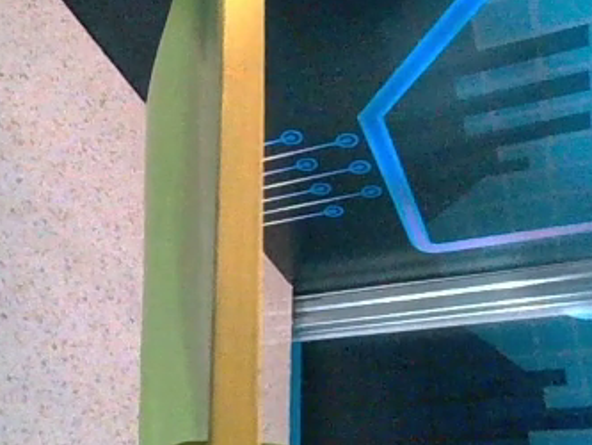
**Question:** What distance is there between the surface at (116,31) and the surface at (505,358) (centimeters)? Leave out the unit.
**Answer:** 49.3

**Question:** Is the surface at (139,18) or the surface at (507,164) the nearer one?
**Answer:** surface at (139,18)

**Question:** From the camera, how far is the surface at (450,420) (centimeters)? Leave out the unit.
**Answer:** 69.5

**Question:** what's the gap in depth from the surface at (560,162) to the surface at (505,358)
Use centimeters. Leave out the unit.
**Answer:** 13.7

**Question:** Out of the surface at (116,31) and the surface at (429,186), which one is the farther away?
**Answer:** surface at (429,186)

**Question:** Roughly how far is the surface at (450,420) from the surface at (507,164) in the actual scene (centimeters)? Leave out the unit.
**Answer:** 27.0

**Question:** Estimate the true distance between the surface at (429,186) and the surface at (560,162). Use centimeters. Leave out the unit.
**Answer:** 10.2

